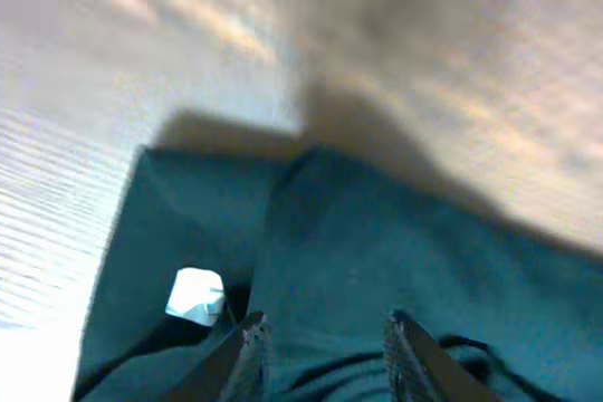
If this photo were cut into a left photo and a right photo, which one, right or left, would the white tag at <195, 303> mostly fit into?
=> left
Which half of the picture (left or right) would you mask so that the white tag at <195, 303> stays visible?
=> right
